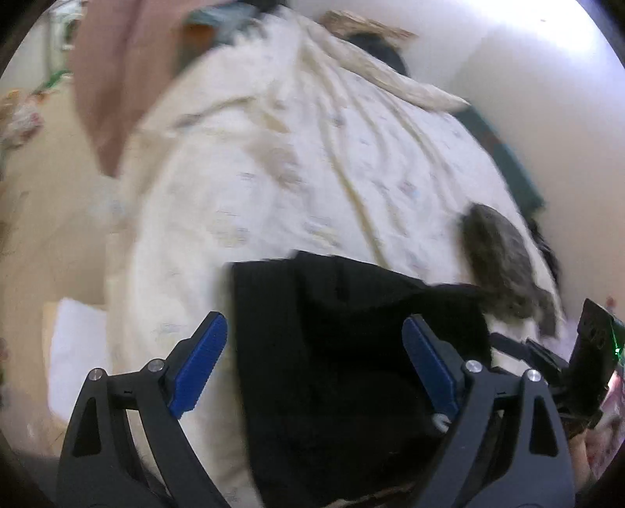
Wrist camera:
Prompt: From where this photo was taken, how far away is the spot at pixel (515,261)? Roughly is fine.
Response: Roughly 415 millimeters

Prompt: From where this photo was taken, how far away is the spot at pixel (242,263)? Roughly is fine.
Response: Roughly 269 millimeters

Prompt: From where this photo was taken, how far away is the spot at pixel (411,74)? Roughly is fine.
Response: Roughly 1268 millimeters

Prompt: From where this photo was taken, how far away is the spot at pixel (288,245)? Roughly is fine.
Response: Roughly 333 millimeters

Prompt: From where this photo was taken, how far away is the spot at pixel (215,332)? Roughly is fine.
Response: Roughly 100 millimeters

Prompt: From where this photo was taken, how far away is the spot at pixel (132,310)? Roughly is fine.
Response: Roughly 211 millimeters

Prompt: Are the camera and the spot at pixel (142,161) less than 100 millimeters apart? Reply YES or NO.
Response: NO

